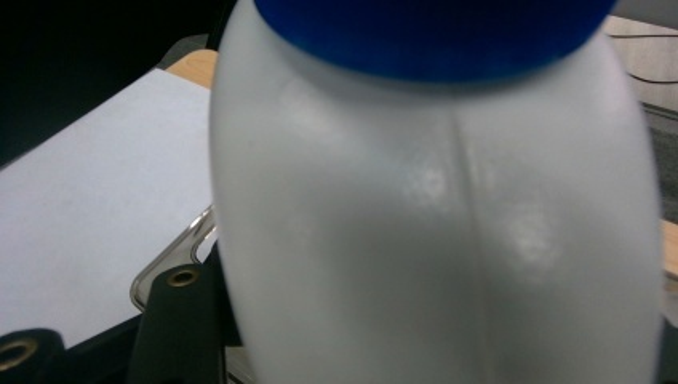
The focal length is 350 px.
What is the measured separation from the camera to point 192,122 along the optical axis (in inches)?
14.11

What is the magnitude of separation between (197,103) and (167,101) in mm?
35

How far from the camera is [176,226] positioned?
28.6 centimetres

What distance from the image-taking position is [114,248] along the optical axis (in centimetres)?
27.4

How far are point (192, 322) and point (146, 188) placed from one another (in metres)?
0.290

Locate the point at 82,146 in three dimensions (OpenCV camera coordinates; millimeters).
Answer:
(-254, -45, 342)

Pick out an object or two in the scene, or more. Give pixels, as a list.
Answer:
- bottle [430, 240]

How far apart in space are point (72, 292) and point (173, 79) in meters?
0.252

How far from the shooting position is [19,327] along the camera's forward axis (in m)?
0.240

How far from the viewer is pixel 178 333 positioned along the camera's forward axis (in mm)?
58

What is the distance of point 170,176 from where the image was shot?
1.042 ft

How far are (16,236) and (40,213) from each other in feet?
0.076

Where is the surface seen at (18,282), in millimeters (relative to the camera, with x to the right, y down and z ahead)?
(-240, 68, 259)

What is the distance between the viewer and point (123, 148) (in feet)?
1.113

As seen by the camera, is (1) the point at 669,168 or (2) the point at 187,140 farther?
(1) the point at 669,168

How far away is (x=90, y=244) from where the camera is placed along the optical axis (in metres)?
0.277

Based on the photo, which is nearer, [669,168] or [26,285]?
[26,285]

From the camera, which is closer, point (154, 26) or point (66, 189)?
point (66, 189)
